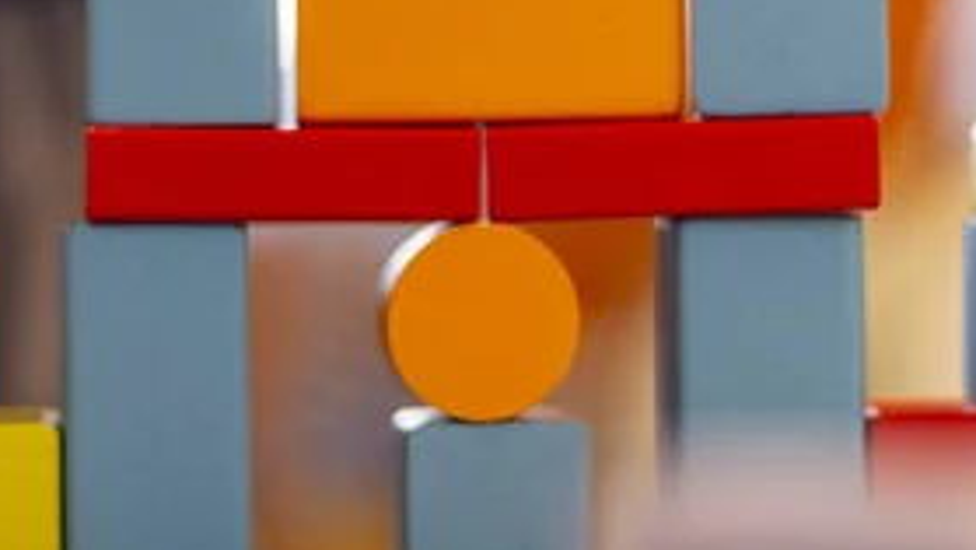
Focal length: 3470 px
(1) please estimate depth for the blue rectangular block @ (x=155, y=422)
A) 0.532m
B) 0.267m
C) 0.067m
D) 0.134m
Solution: A
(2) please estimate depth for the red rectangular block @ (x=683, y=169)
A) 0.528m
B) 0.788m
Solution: A
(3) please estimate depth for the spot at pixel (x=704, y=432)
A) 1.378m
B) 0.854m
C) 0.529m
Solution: C
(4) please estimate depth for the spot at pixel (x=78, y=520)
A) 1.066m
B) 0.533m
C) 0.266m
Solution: B
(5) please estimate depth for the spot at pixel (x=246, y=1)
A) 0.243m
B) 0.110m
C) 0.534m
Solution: C
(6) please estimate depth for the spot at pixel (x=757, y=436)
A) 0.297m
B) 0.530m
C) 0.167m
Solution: B
